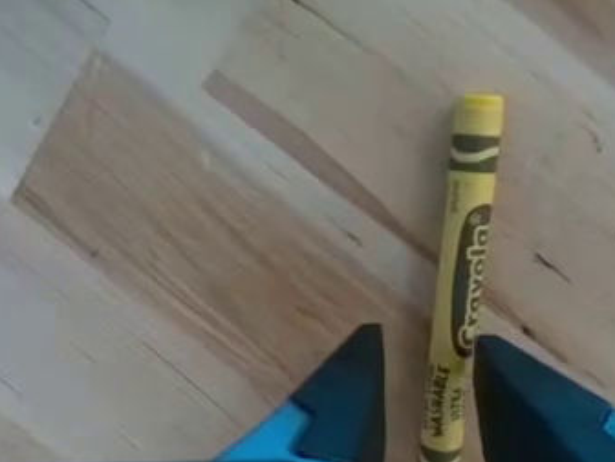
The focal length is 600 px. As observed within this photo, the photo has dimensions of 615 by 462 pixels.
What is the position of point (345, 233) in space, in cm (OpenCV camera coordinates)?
(0.8, 0.1, 11.8)

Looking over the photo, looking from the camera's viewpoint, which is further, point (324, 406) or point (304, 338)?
point (304, 338)

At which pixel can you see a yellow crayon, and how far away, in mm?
(460, 235), 107 mm

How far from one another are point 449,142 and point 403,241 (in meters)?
0.021

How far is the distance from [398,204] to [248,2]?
0.047 meters

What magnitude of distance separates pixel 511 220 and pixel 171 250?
69 millimetres

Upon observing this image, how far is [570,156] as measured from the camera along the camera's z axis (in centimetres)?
10.5

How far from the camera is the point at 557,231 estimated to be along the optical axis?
108mm

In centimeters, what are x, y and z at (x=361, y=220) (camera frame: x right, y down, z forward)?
(1.1, -0.2, 11.7)

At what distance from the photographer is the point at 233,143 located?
0.120 meters

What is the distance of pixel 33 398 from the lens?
141 millimetres

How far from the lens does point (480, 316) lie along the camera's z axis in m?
0.114

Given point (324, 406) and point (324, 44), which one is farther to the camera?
point (324, 44)

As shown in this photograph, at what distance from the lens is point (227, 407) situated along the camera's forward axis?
0.130m

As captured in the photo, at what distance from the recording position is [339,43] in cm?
11.2

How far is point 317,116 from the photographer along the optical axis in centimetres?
11.5

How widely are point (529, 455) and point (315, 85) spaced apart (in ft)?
0.246
